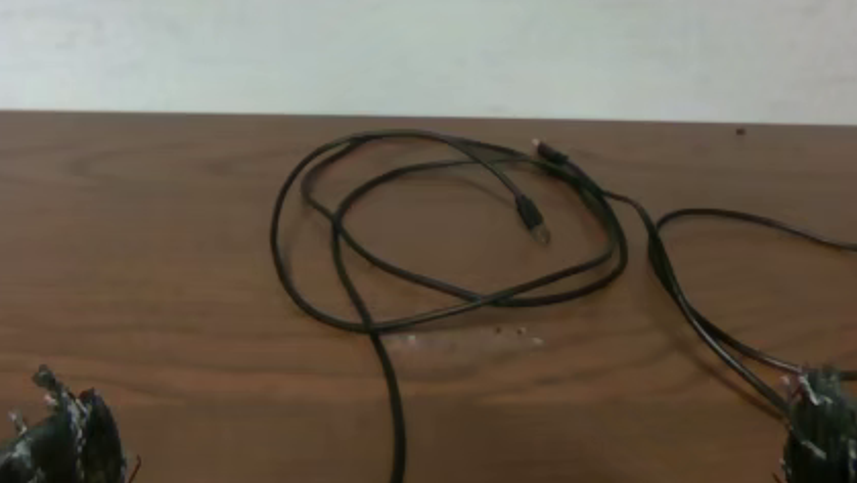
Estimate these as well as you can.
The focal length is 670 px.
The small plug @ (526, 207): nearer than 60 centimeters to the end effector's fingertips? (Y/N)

Y

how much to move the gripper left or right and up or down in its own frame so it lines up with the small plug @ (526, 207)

5.8 centimeters right; 12.2 centimeters down

